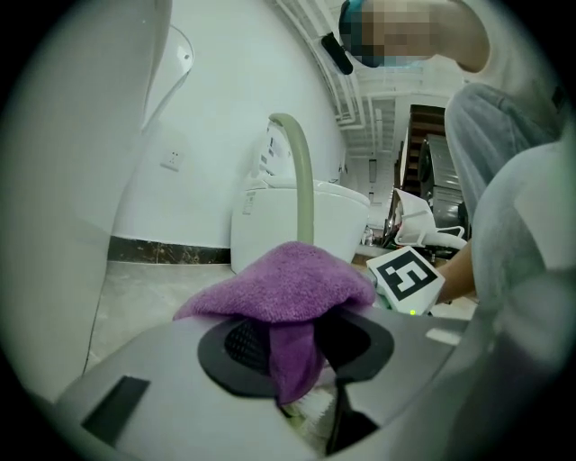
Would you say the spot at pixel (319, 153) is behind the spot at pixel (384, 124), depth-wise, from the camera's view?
No.
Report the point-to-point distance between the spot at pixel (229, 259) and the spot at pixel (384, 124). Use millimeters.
3256
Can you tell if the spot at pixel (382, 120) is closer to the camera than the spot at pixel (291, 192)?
No.
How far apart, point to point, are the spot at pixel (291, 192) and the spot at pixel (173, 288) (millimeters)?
507
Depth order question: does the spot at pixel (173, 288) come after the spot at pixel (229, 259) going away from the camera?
No.
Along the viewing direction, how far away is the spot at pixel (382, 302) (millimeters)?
122
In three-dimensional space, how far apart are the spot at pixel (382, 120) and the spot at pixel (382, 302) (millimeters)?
3113
